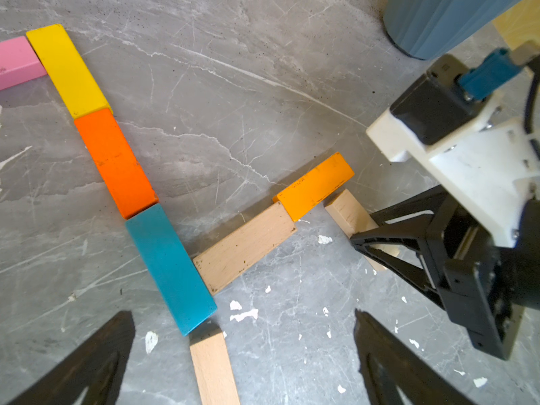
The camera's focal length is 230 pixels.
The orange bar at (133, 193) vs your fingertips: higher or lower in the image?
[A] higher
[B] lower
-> A
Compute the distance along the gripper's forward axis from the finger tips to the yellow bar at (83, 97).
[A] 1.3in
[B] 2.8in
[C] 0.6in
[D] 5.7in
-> D
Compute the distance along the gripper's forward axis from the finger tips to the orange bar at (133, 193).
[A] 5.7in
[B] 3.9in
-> B
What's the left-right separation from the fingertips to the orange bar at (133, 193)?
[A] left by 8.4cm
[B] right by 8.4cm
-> A
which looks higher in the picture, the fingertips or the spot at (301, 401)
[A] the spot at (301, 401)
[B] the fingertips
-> B
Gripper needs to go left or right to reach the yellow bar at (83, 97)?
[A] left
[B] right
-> A
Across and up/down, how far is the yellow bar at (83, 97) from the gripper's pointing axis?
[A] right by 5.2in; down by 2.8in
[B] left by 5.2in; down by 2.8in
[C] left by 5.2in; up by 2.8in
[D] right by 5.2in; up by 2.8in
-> C
